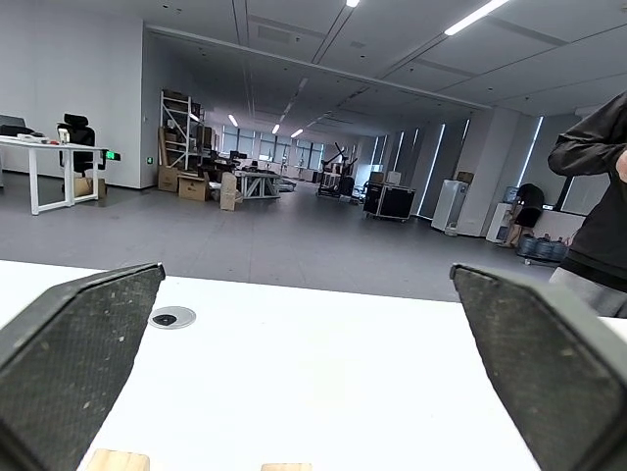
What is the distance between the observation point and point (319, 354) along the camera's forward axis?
0.37 m

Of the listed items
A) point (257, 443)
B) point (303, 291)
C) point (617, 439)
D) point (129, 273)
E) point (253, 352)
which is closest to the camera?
point (617, 439)

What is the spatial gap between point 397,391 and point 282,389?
5.14 inches

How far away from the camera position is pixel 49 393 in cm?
6.2

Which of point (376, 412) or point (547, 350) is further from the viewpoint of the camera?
point (376, 412)

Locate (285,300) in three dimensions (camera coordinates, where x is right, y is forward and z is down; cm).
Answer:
(-3.9, 48.4, 7.4)

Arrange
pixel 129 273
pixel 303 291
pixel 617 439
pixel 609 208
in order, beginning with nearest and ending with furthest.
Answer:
pixel 617 439
pixel 129 273
pixel 303 291
pixel 609 208

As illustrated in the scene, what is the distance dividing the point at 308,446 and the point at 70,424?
0.23 m

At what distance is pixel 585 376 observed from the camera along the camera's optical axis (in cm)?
6.2

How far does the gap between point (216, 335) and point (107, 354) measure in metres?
0.32

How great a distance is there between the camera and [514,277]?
3.01 inches

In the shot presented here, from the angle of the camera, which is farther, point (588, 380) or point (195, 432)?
point (195, 432)

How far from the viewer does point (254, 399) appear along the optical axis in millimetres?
292

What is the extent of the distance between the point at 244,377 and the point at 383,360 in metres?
0.18

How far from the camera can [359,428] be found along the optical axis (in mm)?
281

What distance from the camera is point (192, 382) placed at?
302 millimetres

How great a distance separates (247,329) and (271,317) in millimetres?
46

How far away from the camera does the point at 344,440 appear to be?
0.876 feet

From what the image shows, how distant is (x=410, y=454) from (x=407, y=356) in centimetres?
15.0

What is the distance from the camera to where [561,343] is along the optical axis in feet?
0.21

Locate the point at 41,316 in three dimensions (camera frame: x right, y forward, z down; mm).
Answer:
(-55, 61, 13)

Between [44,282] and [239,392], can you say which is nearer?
[239,392]

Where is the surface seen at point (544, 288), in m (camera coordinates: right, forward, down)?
(0.055, 0.070, 0.008)
